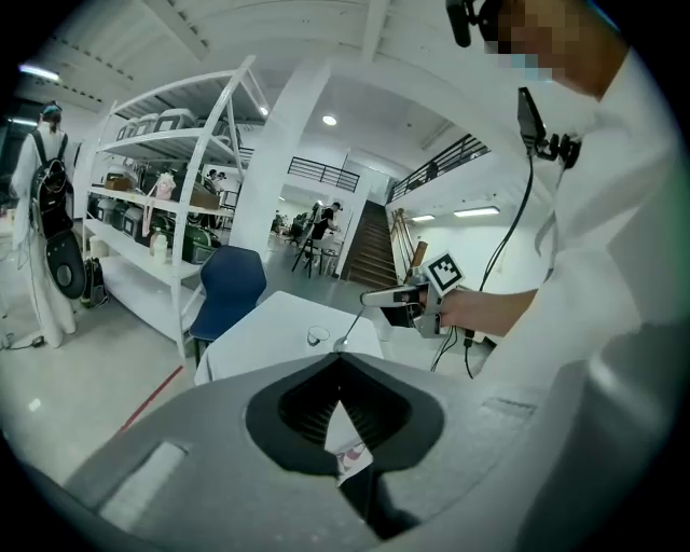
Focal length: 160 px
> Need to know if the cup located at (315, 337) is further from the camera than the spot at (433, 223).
No
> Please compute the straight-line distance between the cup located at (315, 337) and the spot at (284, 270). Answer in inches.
Roughly 99.0 in
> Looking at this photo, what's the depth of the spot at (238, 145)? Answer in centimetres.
Roughly 89.6 cm
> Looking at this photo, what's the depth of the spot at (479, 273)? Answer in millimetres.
Roughly 2964 mm
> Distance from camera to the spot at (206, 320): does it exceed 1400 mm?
No
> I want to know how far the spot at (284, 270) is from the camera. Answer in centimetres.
Roughly 284.3 cm
